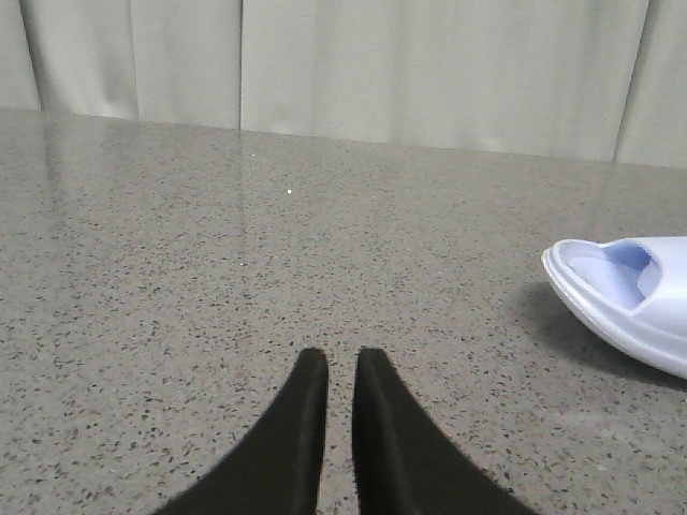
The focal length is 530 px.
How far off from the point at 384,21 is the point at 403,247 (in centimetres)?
31.5

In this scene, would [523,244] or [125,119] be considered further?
[125,119]

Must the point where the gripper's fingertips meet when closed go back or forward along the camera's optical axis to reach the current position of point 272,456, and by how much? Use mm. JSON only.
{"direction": "back", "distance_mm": 44}

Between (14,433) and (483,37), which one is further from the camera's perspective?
(483,37)

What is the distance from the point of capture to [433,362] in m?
0.256

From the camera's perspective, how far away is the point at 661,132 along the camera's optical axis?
0.604m

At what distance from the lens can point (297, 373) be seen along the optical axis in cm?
9.7

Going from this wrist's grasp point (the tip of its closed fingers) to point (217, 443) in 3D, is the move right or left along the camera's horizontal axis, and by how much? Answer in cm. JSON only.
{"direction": "left", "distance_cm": 4.8}

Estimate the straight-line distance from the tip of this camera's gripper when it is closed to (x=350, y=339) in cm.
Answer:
15.2

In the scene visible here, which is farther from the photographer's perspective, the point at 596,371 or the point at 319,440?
the point at 596,371

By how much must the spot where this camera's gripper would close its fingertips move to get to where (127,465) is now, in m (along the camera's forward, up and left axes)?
(0.074, -0.049, 0.077)

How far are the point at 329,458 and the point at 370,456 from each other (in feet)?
0.400

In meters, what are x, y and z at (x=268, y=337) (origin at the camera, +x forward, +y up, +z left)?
(0.264, -0.050, 0.038)

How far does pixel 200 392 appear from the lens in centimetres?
22.6

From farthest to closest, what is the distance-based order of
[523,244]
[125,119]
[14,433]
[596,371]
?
1. [125,119]
2. [523,244]
3. [596,371]
4. [14,433]

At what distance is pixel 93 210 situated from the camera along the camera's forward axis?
15.23 inches

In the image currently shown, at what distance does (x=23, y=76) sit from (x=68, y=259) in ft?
1.355

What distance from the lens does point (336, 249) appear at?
1.178ft

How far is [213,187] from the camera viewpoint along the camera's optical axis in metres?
0.450

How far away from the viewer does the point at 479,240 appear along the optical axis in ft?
1.274

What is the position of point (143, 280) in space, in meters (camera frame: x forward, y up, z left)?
(0.304, -0.025, 0.115)

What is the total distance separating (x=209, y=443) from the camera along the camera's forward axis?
0.202 metres

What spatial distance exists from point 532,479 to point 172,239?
10.15 inches

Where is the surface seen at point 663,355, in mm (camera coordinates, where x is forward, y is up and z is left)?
(242, -54, -145)

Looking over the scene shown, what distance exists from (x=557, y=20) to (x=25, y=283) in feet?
1.793

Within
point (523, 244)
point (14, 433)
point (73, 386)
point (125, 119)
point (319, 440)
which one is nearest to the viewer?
point (319, 440)

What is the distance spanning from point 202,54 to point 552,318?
1.537ft
